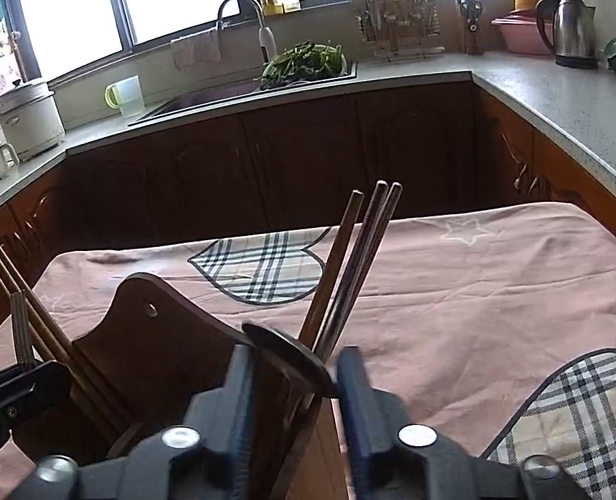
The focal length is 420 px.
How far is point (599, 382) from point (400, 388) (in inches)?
6.39

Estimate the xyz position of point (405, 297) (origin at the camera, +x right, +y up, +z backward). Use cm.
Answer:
(9.5, -4.7, -40.2)

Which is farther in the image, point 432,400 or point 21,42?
point 21,42

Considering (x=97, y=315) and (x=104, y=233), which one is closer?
(x=97, y=315)

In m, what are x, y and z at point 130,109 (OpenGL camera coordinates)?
(-0.747, 0.596, -1.597)

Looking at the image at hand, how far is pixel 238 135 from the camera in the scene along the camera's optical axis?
1.28 m

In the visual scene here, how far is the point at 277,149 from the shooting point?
1294mm

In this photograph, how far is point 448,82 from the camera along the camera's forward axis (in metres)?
1.10

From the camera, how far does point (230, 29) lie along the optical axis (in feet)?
5.19

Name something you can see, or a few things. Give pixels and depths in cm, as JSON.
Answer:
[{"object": "wooden utensil holder", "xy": [292, 491], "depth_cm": 12.9}, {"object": "metal spoon", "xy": [288, 351], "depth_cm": 11.6}]

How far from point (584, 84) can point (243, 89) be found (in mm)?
1182

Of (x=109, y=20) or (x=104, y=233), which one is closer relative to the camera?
(x=104, y=233)

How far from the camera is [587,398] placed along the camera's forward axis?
0.25m

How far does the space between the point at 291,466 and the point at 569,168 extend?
661 millimetres

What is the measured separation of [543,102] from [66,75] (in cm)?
225.1

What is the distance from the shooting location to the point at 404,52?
1.42 metres

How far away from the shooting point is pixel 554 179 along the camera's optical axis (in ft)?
2.18

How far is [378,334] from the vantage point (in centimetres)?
36.7
